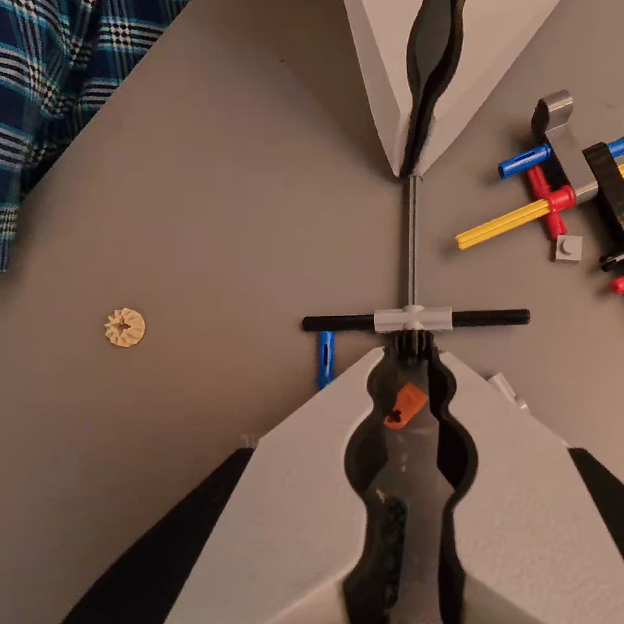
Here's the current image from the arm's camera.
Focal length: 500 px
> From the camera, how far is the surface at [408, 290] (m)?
I'd say 0.159m.
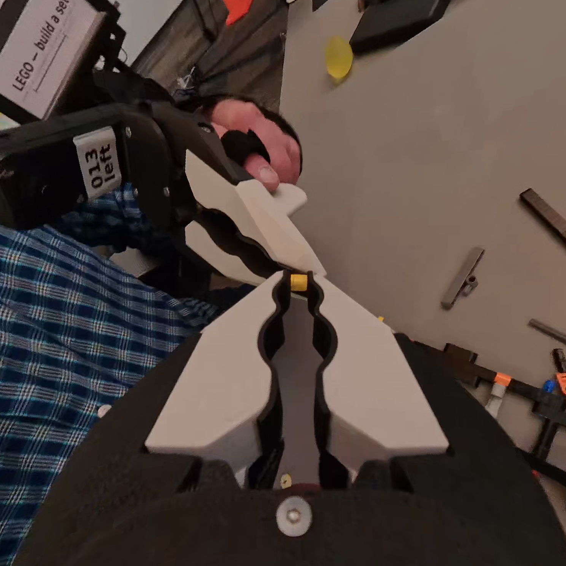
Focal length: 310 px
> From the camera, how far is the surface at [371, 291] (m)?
I'd say 0.304m.
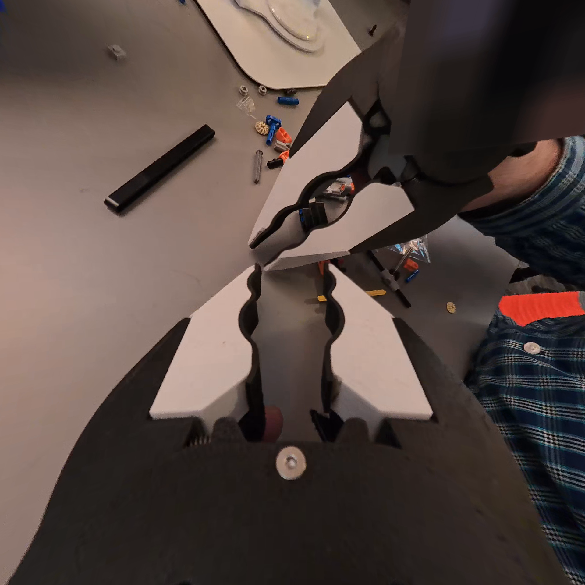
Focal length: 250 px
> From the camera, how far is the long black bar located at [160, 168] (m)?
I'd say 0.166m.
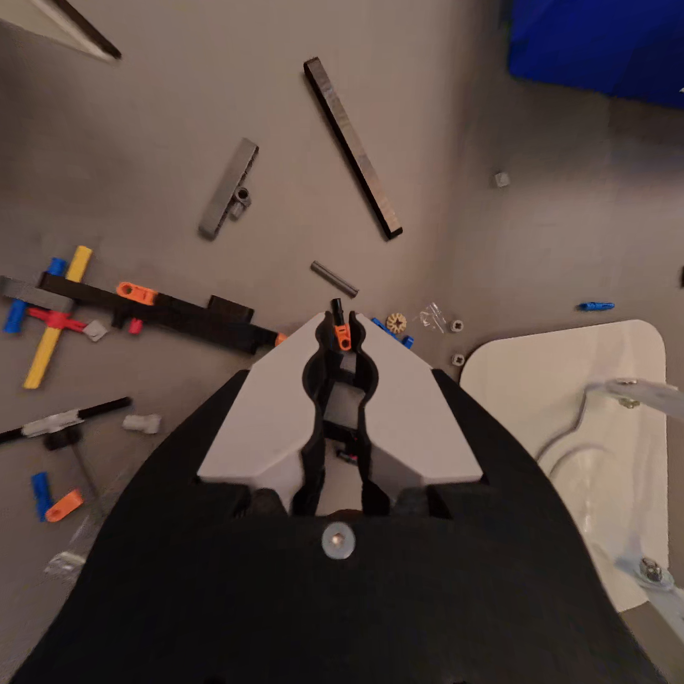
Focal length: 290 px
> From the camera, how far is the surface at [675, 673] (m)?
I'd say 0.246m.
